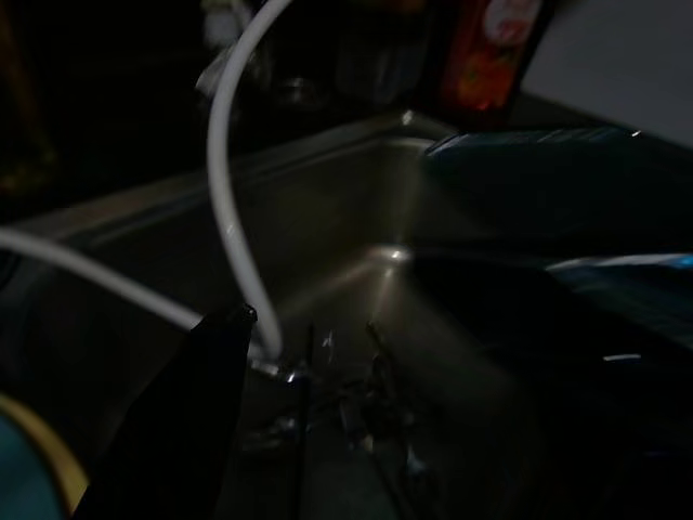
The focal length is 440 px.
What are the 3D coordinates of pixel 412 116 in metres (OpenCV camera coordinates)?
(0.089, -0.180, 0.561)

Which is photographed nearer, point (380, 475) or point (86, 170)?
point (86, 170)

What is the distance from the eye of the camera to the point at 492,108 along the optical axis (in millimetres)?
580

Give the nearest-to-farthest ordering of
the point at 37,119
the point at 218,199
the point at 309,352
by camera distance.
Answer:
the point at 218,199 < the point at 37,119 < the point at 309,352

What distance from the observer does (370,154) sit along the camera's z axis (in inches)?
20.27

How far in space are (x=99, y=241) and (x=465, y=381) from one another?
0.40m

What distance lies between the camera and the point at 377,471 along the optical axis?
40.5 cm

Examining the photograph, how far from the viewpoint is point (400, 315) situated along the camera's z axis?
0.57 metres

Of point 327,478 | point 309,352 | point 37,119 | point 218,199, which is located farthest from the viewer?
point 309,352

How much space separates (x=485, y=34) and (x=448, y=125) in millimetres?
114

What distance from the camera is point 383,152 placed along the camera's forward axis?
52.8 centimetres

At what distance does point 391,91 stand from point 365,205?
145 mm

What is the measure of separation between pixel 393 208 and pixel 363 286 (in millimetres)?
111

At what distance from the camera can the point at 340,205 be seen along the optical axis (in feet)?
1.71

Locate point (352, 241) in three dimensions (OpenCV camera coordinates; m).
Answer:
(0.012, -0.021, 0.576)

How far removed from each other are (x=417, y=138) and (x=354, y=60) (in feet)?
0.39

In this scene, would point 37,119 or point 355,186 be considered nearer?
point 37,119

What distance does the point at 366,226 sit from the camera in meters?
0.58

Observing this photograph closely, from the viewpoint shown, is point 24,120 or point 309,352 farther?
point 309,352

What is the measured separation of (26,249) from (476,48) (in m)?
0.51

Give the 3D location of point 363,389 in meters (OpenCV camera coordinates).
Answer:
(0.022, 0.142, 0.471)

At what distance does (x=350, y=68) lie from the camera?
53.0 cm

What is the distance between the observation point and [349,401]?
18.00 inches
